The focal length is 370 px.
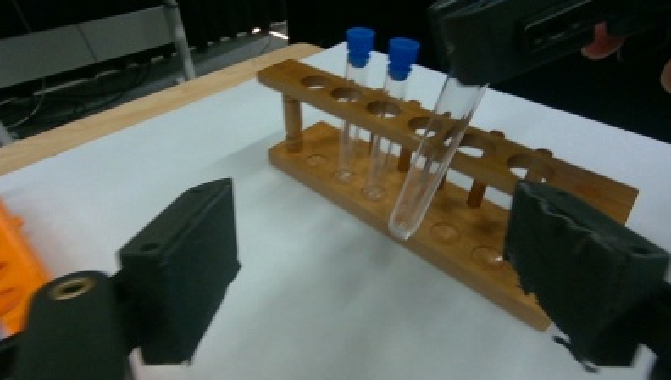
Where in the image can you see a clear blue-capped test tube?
[436,160]

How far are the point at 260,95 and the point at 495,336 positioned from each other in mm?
342

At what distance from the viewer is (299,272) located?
23.9 centimetres

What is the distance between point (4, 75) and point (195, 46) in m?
1.01

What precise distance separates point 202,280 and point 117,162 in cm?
30.6

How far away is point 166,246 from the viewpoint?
68 millimetres

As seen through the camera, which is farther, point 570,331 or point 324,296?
point 324,296

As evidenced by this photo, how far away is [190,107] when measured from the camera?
407 mm

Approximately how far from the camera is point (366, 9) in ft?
3.88

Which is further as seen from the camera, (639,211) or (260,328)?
(639,211)

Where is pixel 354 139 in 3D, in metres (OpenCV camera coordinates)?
(0.014, -0.036, 0.267)

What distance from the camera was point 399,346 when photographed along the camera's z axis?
202mm

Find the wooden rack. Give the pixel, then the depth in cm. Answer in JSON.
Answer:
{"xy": [453, 207], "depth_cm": 26.3}

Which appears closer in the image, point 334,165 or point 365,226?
point 365,226

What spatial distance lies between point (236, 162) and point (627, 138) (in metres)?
0.38

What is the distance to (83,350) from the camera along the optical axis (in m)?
0.05

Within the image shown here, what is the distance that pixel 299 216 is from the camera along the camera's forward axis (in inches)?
10.94

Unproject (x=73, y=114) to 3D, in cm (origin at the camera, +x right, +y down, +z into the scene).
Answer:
(-116.0, -33.5, 162.3)

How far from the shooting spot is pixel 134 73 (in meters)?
1.93
